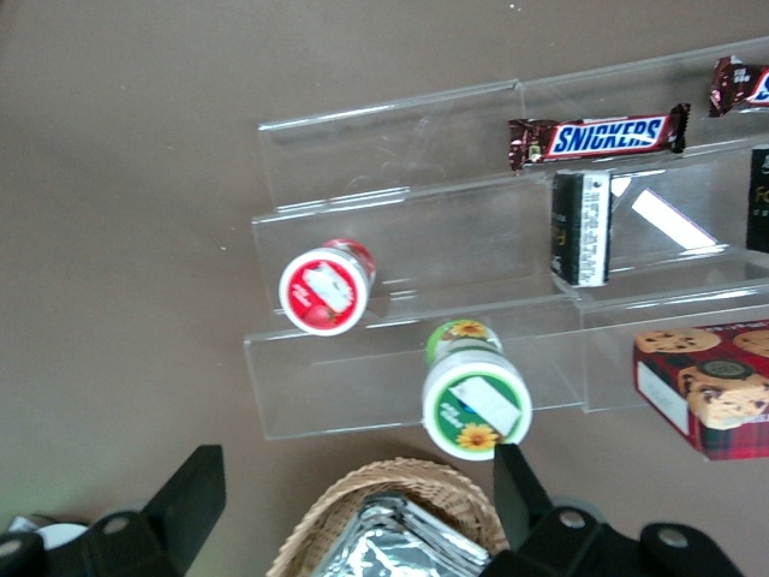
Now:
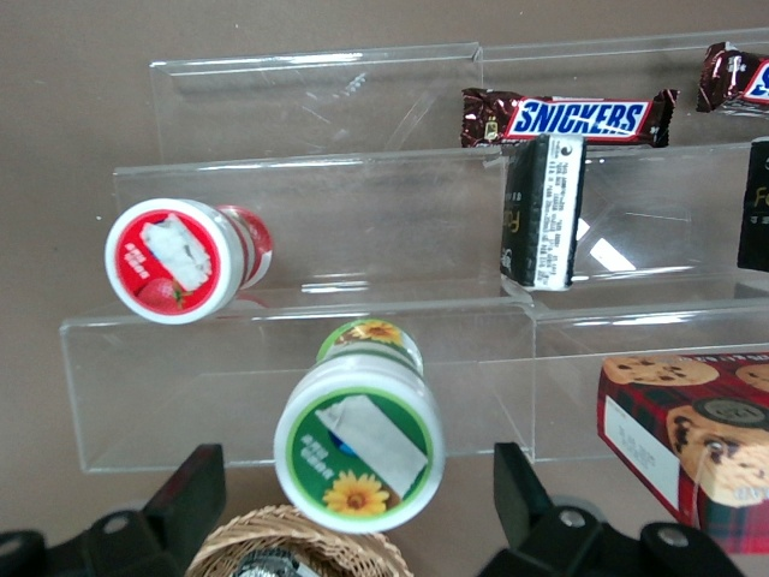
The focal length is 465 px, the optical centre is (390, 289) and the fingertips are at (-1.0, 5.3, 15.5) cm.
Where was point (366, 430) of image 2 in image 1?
[481, 397]
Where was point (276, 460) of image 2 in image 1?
[426, 419]
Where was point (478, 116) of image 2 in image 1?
[523, 141]
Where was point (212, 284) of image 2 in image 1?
[353, 306]
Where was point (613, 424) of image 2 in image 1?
[644, 381]
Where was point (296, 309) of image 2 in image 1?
[406, 316]
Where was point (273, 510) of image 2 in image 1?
[380, 464]
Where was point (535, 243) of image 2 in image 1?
[577, 253]
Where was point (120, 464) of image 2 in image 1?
[292, 432]
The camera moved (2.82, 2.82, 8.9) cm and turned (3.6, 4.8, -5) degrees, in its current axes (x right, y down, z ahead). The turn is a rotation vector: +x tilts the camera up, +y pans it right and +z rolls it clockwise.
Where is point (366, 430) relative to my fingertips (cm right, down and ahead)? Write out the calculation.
In image 1: (481, 397)
Lens distortion: small
Corrected for the turn = (481, 397) rotated by (-3.6, -4.8, 5) degrees = (431, 433)
Parallax in x = 431 - 366 = 65 px
Pixels from centre = 431 - 390 = 41 px
Depth = (focal length * move right - pixels from centre * move ahead) / parallax = (465 * 2.82 - 41 * 8.9) / 65 = (1311.3 - 364.9) / 65 = 946.4 / 65 = 14.6 cm
Right of the camera = (x - centre x) * depth / focal length = (366 - 390) * 14.6 / 465 = -0.8 cm
Down from the camera = (y - centre y) * depth / focal length = (430 - 289) * 14.6 / 465 = 4.4 cm
Offset = (right, down, depth) - fingertips = (-0.8, 4.4, 14.6) - (-1.0, 5.3, 15.5) = (0.2, -0.9, -0.9) cm
Would closing now pinch that exact spot? maybe
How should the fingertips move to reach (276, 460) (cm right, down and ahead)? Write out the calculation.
In image 1: (426, 419)
Lens distortion: small
Corrected for the turn = (426, 419) rotated by (-3.6, -4.8, 5) degrees = (374, 452)
Parallax in x = 374 - 276 = 98 px
Pixels from centre = 374 - 390 = -16 px
Depth = (focal length * move right - pixels from centre * move ahead) / parallax = (465 * 2.82 - (-16) * 8.9) / 98 = (1311.3 - (-142.4)) / 98 = 1453.7 / 98 = 14.8 cm
Right of the camera = (x - centre x) * depth / focal length = (276 - 390) * 14.8 / 465 = -3.6 cm
Down from the camera = (y - centre y) * depth / focal length = (460 - 289) * 14.8 / 465 = 5.4 cm
Offset = (right, down, depth) - fingertips = (-3.6, 5.4, 14.8) - (-1.0, 5.3, 15.5) = (-2.6, 0.1, -0.7) cm
Would closing now pinch that exact spot? maybe
